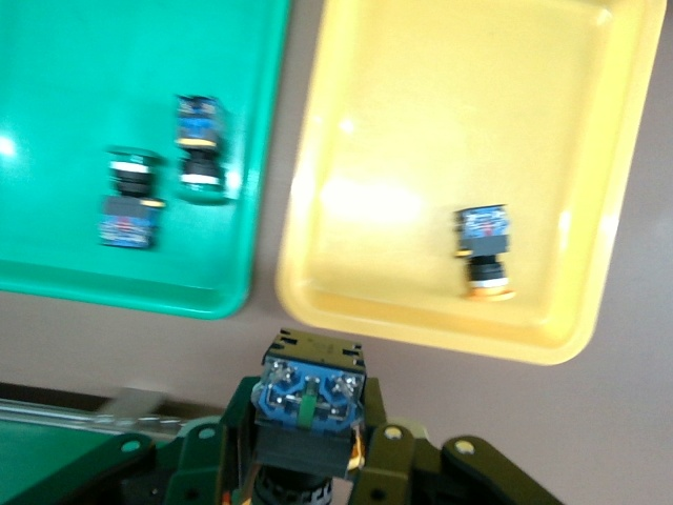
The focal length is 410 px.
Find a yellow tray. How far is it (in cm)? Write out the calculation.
Location: (449, 105)
Edges: (303, 130), (623, 187)
Apparent span = √((623 - 303)² + (187 - 130)²) = 325 px
True span ≈ 26.7 cm
Distance = focal length × true span / apparent span = 410 × 26.7 / 325 = 33.7 cm
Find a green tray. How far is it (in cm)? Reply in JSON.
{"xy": [95, 73], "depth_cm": 33.4}
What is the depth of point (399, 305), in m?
0.359
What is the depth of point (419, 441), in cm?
11.9
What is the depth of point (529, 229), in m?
0.360
